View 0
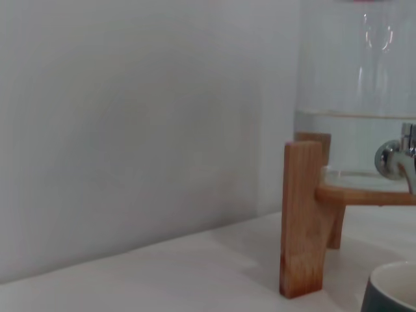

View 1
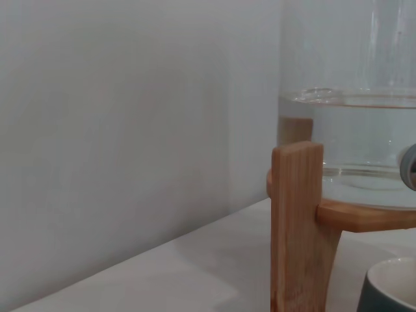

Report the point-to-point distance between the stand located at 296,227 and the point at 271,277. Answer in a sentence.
The distance separating the stand located at 296,227 and the point at 271,277 is roughly 3.8 cm.
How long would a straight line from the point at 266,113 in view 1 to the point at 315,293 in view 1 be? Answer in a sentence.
The point at 315,293 in view 1 lies at a distance from the point at 266,113 in view 1 of about 29.5 cm.
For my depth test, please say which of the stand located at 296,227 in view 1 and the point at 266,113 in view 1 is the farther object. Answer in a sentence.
Looking at the stand located at 296,227 in view 1 and the point at 266,113 in view 1, the one further back is the point at 266,113 in view 1.
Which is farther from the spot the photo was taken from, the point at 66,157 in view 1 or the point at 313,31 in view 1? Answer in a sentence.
Of the two, the point at 66,157 in view 1 and the point at 313,31 in view 1, the farther is the point at 66,157 in view 1.
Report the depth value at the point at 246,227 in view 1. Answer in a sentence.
From the lens, the point at 246,227 in view 1 is about 45.7 cm away.
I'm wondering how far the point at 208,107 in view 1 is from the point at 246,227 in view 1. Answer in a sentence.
As the crow flies, the point at 246,227 in view 1 to the point at 208,107 in view 1 is 14.5 cm.
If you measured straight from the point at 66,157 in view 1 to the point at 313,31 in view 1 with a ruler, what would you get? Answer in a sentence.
The vector from the point at 66,157 in view 1 to the point at 313,31 in view 1 has a length of 22.2 cm.
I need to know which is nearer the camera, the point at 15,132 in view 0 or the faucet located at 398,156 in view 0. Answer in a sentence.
Between the point at 15,132 in view 0 and the faucet located at 398,156 in view 0, the lens is nearest to the faucet located at 398,156 in view 0.
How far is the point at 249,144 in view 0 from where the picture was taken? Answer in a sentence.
The camera is separated from the point at 249,144 in view 0 by 57.2 cm.
